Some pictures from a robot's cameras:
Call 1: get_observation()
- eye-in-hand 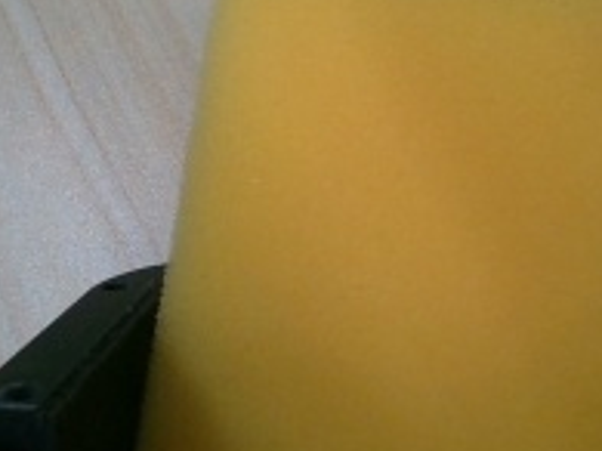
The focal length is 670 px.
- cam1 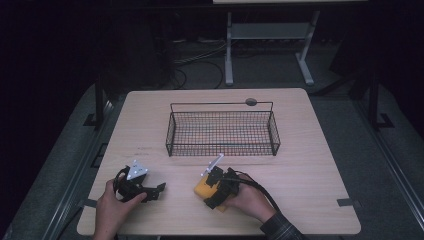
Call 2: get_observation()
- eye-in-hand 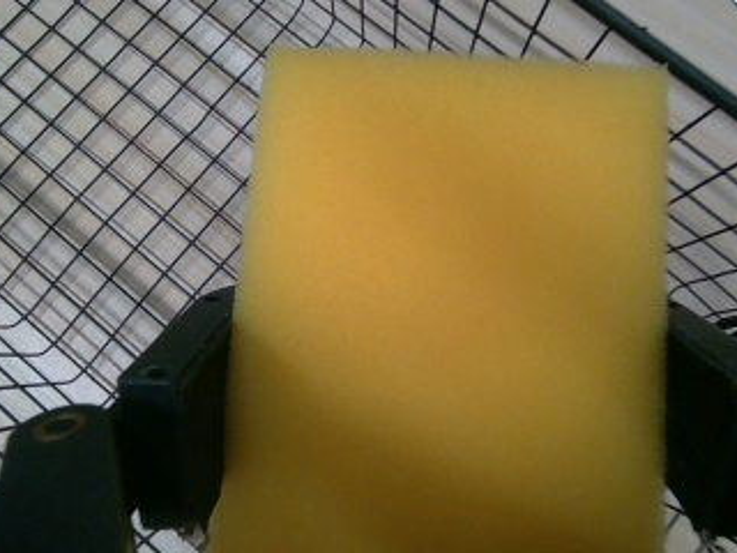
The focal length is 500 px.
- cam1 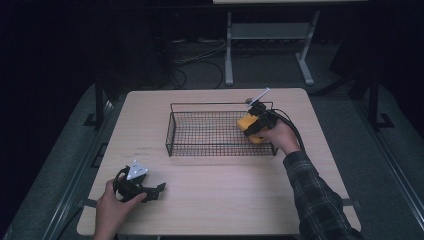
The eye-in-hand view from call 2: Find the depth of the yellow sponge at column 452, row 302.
Approximately 7.4 cm.
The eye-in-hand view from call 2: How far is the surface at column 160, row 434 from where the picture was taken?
I'd estimate 6.4 cm.
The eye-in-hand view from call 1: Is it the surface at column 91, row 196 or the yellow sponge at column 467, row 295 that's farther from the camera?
The surface at column 91, row 196 is the farther one.
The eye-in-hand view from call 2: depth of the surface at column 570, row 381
I'd say 7.3 cm.
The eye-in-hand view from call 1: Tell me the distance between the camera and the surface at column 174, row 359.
7.7 cm.
